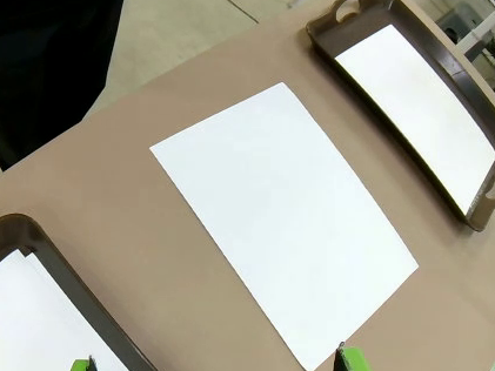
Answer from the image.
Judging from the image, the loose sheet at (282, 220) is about 12 inches long.
